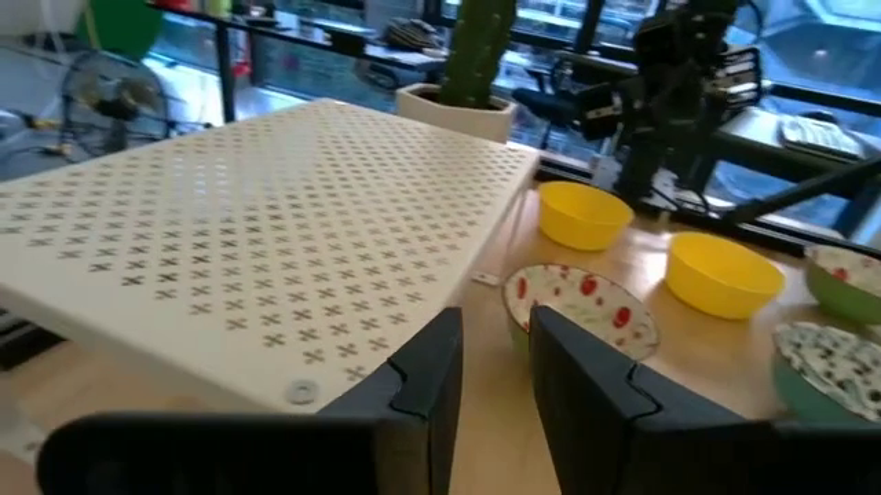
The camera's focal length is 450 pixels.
What's the sideways correction so the jaws line up with the mini bowl located at (558, 286)?
Options: left 0.089m | right 0.089m
right 0.089m
Give the depth of the mini bowl located at (558, 286) relative to the camera.
Options: 0.394m | 0.575m
0.394m
